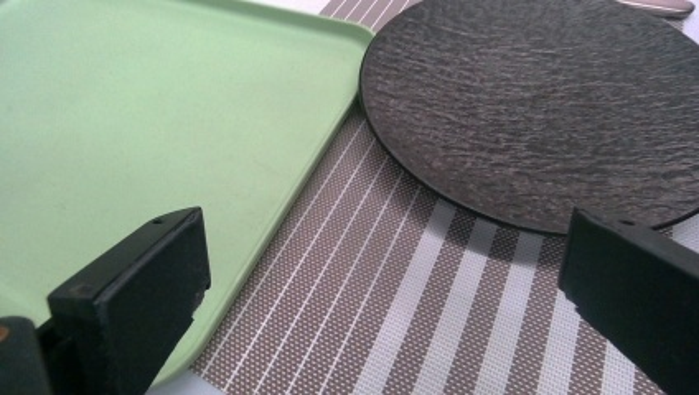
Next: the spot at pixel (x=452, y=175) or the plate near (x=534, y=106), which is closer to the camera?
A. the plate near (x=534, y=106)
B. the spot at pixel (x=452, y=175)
B.
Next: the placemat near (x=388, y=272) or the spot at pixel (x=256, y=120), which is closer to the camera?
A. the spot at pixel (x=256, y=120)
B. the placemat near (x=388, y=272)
B.
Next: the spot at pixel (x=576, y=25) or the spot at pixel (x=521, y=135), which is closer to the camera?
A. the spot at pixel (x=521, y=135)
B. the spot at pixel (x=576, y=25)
A.
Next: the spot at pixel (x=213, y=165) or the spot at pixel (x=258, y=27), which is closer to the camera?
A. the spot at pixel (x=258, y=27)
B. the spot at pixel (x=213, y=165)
B.
